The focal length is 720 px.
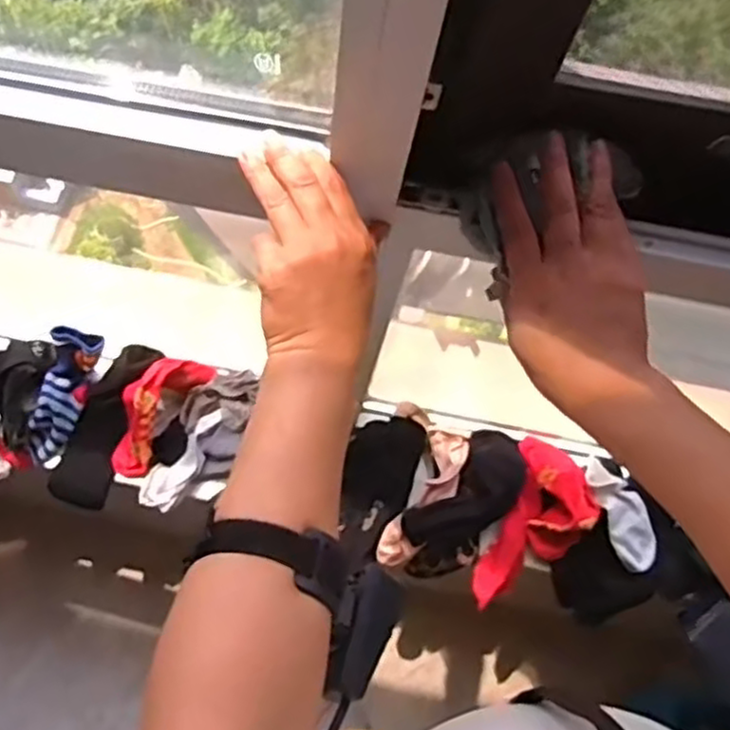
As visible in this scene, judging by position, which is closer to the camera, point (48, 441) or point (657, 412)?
point (657, 412)

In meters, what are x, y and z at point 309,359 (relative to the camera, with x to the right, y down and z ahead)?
(-0.035, -0.003, 0.436)

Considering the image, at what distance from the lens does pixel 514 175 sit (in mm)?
476

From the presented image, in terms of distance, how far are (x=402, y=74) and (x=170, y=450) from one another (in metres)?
0.676

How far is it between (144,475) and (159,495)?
0.137 feet

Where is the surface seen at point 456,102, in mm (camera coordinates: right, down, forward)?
(56, -165, 463)

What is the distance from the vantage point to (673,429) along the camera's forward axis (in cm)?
42.0

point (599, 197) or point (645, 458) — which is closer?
point (645, 458)

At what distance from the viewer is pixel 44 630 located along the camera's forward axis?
4.214 ft

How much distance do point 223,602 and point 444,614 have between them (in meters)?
1.104

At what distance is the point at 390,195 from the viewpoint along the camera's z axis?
0.492 metres

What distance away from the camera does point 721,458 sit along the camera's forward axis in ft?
1.347

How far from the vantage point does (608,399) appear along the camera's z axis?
43.8 centimetres

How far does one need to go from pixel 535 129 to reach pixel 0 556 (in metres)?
1.244

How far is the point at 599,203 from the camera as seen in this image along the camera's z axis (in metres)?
0.468

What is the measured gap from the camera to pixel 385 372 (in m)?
1.034

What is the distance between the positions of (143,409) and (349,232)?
1.800 ft

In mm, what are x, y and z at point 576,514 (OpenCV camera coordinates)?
(262, 188, 934)

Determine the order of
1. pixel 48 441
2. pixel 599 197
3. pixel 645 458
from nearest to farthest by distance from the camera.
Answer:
pixel 645 458 → pixel 599 197 → pixel 48 441

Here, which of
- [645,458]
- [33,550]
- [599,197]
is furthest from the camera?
[33,550]

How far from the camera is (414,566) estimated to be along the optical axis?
0.973 meters

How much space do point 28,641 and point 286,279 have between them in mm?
1166
